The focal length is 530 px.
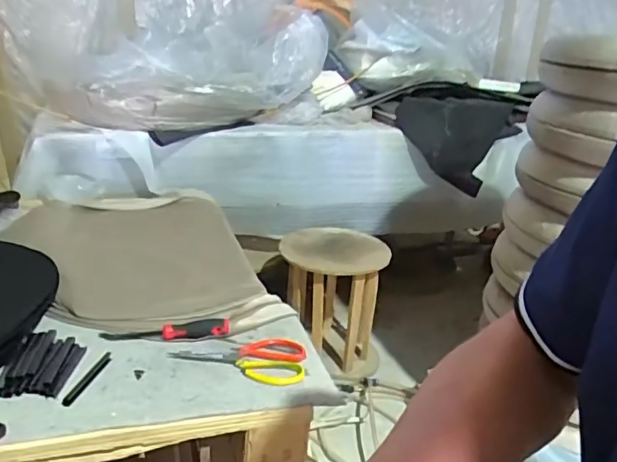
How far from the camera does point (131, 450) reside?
0.651 metres

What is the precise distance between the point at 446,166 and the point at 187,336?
1.091 m

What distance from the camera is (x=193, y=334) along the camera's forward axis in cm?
83.3

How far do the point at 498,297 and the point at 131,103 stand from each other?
3.462 ft

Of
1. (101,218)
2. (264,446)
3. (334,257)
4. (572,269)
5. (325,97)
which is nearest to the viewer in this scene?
(572,269)

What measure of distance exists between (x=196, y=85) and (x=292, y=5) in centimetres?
44.1

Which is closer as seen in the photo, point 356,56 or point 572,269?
point 572,269

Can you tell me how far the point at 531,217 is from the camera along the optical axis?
42.49 inches

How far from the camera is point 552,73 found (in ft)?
2.995

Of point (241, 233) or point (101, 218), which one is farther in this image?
point (241, 233)

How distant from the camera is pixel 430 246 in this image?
1812mm

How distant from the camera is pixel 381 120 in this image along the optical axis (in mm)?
1656

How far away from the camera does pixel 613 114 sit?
2.862 feet

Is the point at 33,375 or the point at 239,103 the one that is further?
the point at 239,103

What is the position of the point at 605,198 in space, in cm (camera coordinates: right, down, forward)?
(17.9, -1.9, 32.0)

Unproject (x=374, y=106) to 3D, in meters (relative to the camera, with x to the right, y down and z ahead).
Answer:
(0.209, -0.396, 1.677)

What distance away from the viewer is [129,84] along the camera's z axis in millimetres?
1407

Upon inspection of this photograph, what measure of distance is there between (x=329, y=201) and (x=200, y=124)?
45.4 centimetres

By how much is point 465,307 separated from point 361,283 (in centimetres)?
65.8

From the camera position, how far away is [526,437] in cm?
39.0

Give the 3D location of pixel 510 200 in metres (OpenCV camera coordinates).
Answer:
(0.430, -0.066, 1.131)

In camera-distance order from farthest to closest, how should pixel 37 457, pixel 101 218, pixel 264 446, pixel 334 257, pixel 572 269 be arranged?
pixel 334 257 → pixel 101 218 → pixel 264 446 → pixel 37 457 → pixel 572 269

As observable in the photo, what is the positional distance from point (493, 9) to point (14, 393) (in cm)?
213.2
